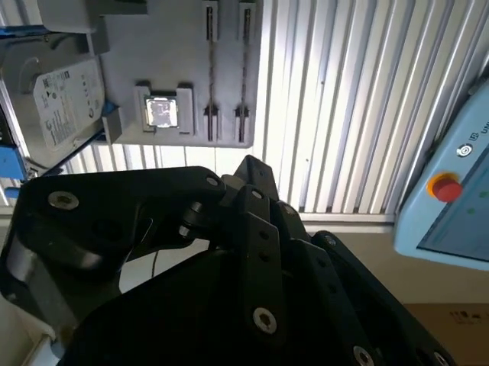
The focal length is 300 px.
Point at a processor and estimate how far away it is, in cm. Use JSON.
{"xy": [161, 113], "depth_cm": 34.1}
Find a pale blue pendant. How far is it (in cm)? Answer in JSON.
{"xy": [451, 221], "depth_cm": 40.7}
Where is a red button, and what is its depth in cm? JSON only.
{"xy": [445, 187], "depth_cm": 35.7}
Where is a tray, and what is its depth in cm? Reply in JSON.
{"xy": [144, 52], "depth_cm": 31.9}
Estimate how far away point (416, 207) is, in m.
0.39
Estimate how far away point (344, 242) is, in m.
0.46
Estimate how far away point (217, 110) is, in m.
0.34
